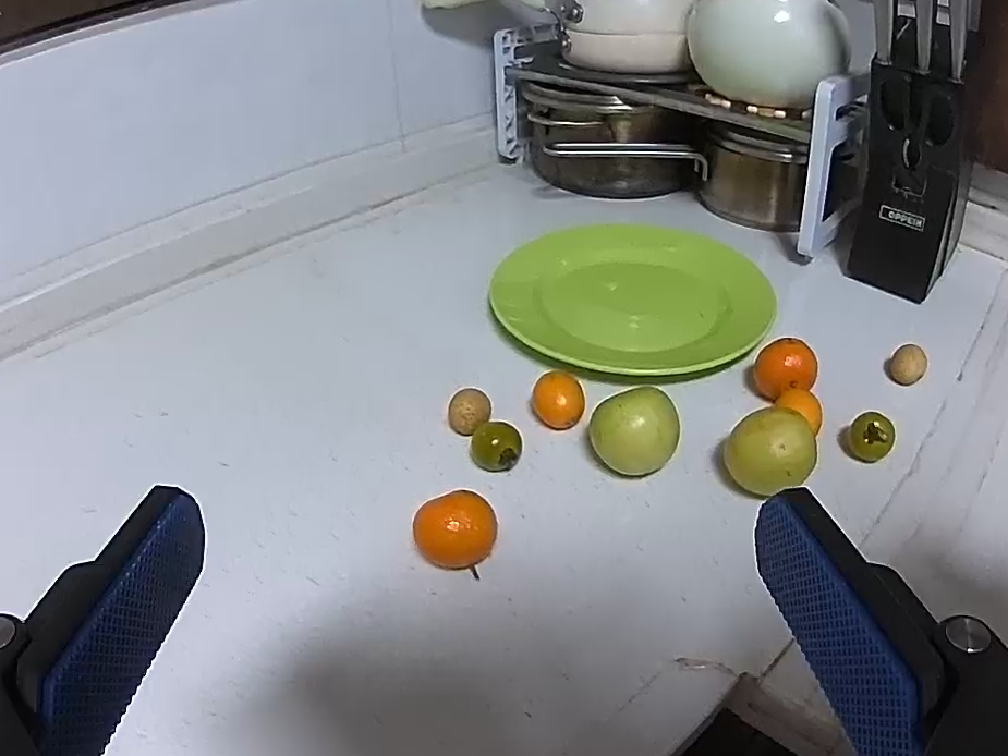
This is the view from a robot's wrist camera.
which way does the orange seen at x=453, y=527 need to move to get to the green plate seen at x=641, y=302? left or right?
right
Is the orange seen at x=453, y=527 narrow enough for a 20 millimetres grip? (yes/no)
no
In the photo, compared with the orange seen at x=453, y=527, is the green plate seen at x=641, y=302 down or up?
up
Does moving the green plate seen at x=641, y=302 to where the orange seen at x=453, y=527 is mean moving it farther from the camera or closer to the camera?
closer
